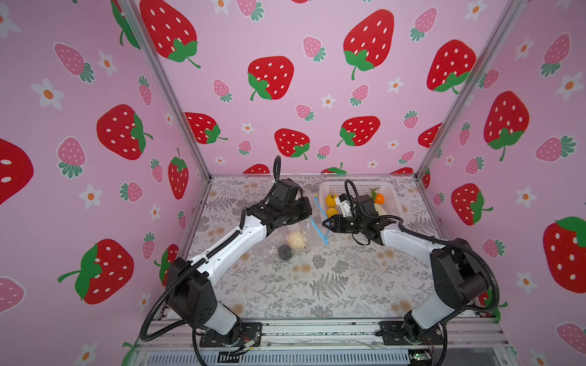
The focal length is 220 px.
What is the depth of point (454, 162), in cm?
101.1
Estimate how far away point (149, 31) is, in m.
0.760
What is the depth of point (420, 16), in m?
0.733
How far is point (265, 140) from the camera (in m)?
1.110
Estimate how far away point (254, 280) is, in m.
0.876
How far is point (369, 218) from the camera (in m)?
0.723
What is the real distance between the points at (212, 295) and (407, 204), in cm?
98.6
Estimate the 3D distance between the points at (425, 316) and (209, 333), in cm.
68.0
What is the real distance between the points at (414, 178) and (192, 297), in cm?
121.9
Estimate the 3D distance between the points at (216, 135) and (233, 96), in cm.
23.3
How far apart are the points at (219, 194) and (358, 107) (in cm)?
79.9
